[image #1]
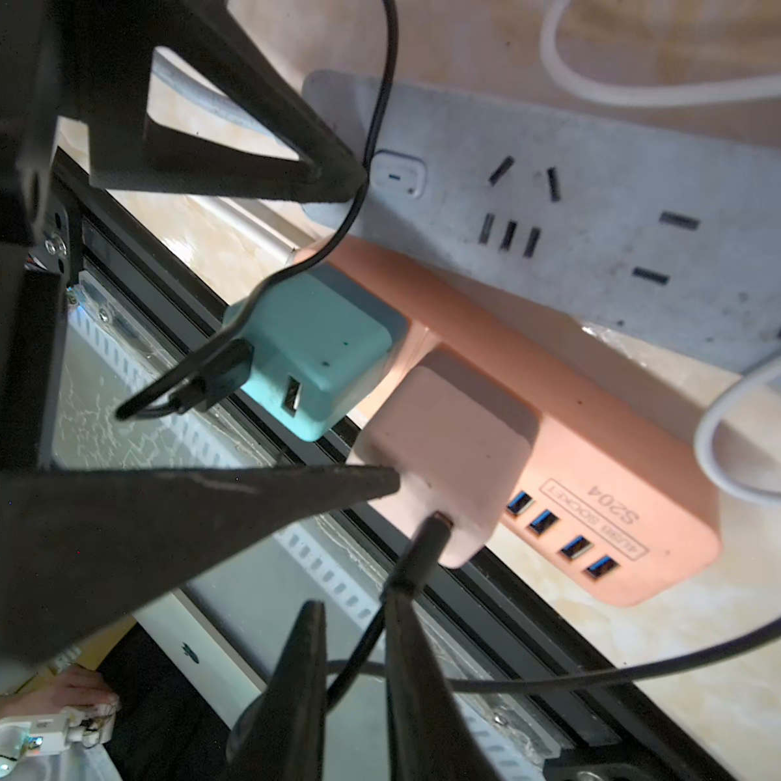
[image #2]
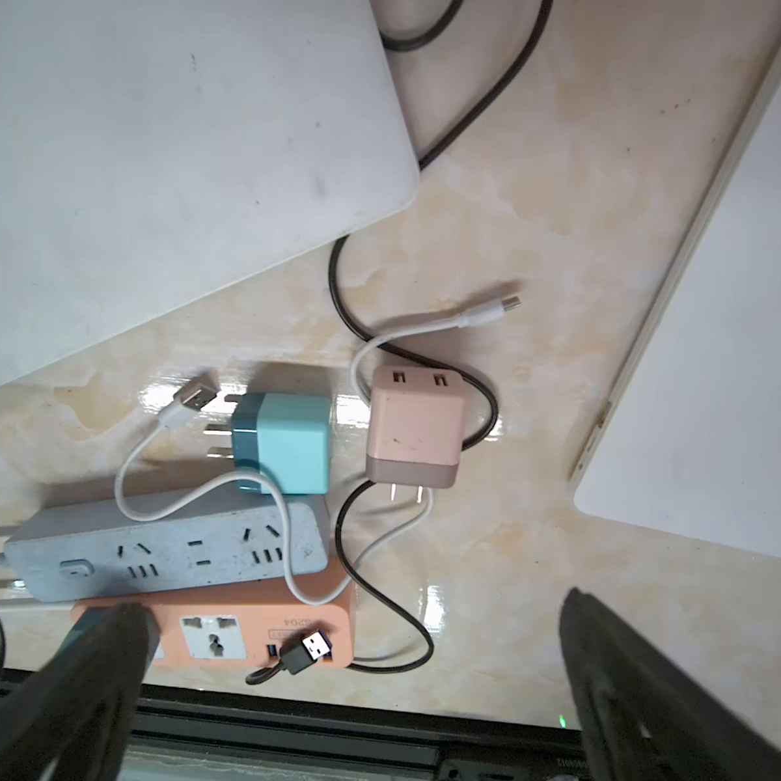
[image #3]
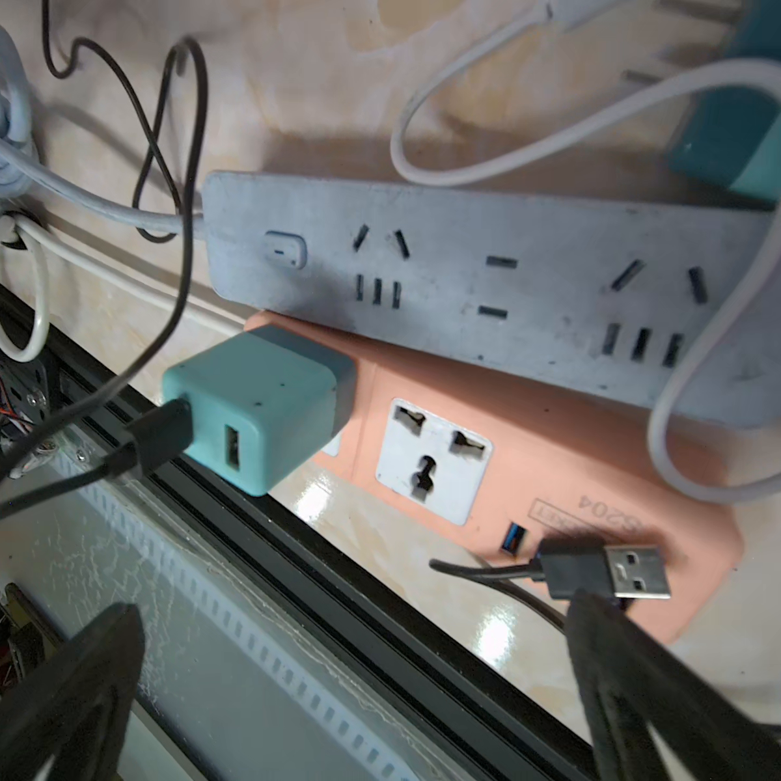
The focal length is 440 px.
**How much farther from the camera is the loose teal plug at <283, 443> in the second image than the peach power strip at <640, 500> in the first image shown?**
71 mm

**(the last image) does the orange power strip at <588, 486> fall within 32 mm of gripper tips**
no

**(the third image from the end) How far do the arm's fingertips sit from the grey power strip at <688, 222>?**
114 mm

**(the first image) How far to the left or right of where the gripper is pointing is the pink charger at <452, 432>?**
right by 26 mm

